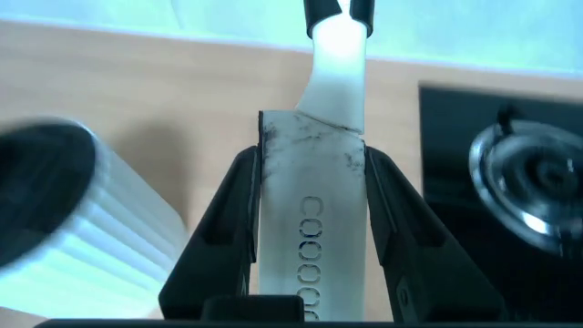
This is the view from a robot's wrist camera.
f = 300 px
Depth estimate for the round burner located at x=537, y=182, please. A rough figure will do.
roughly 440 millimetres

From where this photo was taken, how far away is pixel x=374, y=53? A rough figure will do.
roughly 620 millimetres

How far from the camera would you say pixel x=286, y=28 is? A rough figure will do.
roughly 604 millimetres

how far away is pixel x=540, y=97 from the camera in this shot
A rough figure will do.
roughly 561 millimetres

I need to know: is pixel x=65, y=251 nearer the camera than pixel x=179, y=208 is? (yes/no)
yes

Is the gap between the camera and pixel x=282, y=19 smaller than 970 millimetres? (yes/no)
yes

